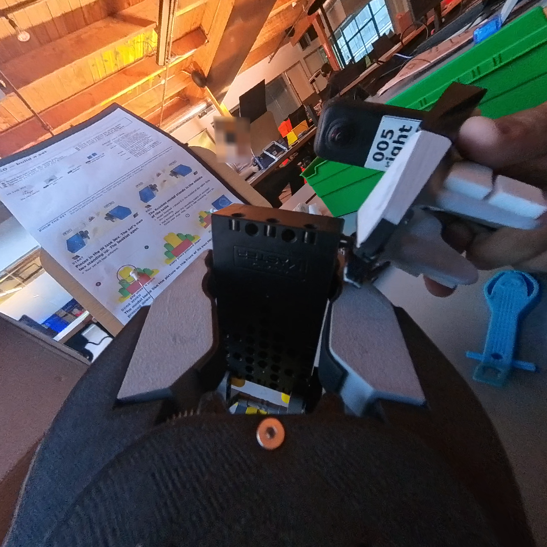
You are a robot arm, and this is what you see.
Compute the depth of the point at (365, 281) in camera coordinates. Answer in cm. Round it.

Approx. 10cm.

Depth of the point at (122, 9) from the viewer? Answer in cm. Round it.

Approx. 340cm.

Can you see whether the point at (144, 141) or the point at (177, 411) is farther from the camera?

The point at (144, 141).

How much distance separates the camera from the point at (534, 3)? Answer in cm. Round it.

Approx. 40cm.

Estimate how far from the lens the point at (261, 19) is. Answer in cm. Round it.

Approx. 406cm.

What's the camera's distance to the point at (510, 83)? Answer in cm. Round it.

Approx. 21cm.

